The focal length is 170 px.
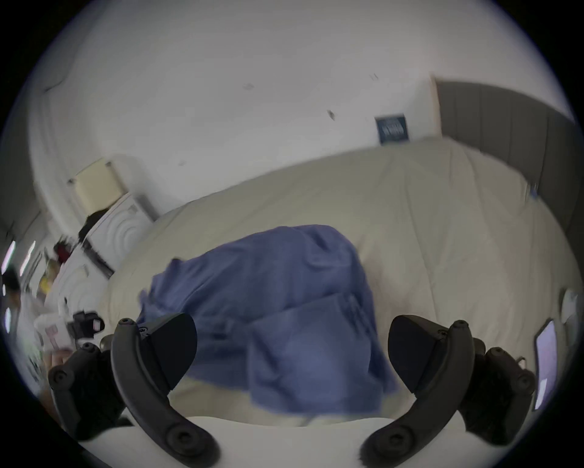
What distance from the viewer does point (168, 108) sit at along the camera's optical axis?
27.50 inches

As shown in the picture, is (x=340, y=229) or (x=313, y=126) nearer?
(x=340, y=229)

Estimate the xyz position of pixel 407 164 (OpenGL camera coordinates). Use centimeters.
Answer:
(43.8, 26.4, -52.6)

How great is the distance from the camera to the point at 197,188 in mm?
1072

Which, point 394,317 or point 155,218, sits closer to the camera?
point 394,317

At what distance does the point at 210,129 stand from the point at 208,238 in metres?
0.679

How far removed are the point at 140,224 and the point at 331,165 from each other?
59.30 inches

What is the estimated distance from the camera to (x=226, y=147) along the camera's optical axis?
34.54 inches

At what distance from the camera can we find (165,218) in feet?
3.682

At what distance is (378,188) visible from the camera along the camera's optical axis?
46.3 centimetres

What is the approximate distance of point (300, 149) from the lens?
2.809ft

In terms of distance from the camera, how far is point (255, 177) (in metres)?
0.973

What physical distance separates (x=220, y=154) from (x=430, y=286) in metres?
1.104

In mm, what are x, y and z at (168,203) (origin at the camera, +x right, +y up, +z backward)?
(-1026, 256, -1183)

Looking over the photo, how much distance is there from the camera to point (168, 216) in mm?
1126

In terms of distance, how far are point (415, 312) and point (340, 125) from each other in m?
0.872

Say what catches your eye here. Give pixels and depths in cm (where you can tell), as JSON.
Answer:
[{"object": "pale olive bedcover", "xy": [442, 237], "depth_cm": 25.9}, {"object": "shirt", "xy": [268, 300]}]

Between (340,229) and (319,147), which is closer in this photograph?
(340,229)
